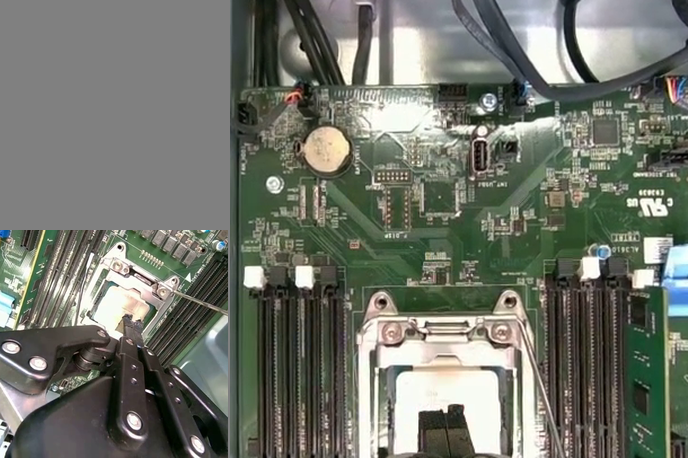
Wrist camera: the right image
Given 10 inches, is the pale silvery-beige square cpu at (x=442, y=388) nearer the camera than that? Yes.
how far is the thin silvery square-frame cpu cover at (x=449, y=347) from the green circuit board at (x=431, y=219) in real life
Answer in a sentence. I'd say 2.2 inches.
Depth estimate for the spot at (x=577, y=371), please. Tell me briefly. Somewhere near 7.7 inches.
